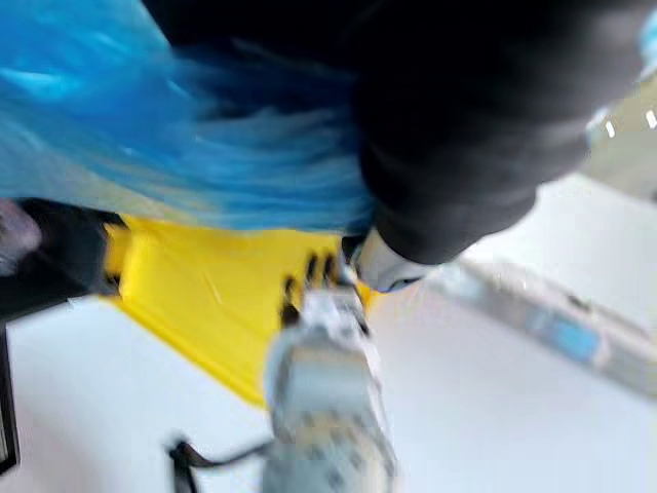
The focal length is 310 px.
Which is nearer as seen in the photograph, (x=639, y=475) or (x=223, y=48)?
(x=223, y=48)

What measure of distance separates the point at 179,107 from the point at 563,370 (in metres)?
0.333

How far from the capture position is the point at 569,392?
0.273 meters

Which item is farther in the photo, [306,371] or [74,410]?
[74,410]

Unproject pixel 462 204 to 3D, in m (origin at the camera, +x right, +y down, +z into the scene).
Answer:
(0.027, -0.011, 0.067)

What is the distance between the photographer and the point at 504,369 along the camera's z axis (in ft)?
0.945

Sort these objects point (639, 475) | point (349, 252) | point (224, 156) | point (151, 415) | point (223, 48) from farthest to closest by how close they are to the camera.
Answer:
point (151, 415) → point (639, 475) → point (349, 252) → point (224, 156) → point (223, 48)

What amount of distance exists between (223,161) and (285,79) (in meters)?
0.035

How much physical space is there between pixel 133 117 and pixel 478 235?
0.353ft

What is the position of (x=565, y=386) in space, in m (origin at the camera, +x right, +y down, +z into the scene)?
(0.199, 0.114, 0.273)

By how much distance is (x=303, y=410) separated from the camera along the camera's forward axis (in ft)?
0.418

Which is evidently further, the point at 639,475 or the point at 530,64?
the point at 639,475

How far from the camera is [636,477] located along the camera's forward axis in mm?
267

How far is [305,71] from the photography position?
7.5 centimetres

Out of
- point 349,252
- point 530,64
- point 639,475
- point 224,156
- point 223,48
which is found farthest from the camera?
point 639,475

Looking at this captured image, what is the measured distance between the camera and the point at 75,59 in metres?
0.105

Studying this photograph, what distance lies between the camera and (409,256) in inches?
3.54

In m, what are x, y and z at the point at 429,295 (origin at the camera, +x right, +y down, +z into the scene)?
(0.088, 0.037, 0.296)

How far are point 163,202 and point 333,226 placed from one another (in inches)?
2.63

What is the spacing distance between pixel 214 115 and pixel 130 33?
0.045m

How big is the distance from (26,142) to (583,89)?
0.566ft

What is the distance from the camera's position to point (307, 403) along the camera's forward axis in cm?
12.9

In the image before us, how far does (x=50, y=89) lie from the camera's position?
0.334 ft
